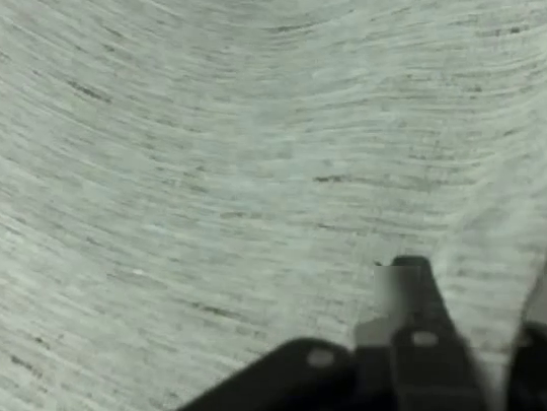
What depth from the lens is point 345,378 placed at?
0.384ft

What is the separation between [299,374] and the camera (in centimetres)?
11.5

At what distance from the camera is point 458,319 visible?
0.455 feet

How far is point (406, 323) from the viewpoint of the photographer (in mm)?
134
